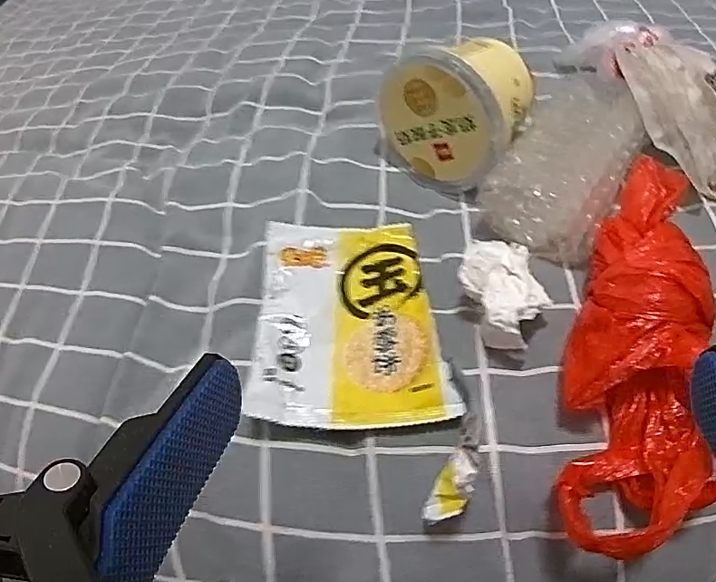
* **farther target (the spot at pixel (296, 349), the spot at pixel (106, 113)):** spot at pixel (106, 113)
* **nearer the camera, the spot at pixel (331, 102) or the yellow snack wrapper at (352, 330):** yellow snack wrapper at (352, 330)
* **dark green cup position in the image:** not found
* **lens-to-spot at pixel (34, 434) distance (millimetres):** 250
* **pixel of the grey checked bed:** (107, 121)
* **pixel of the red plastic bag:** (637, 357)
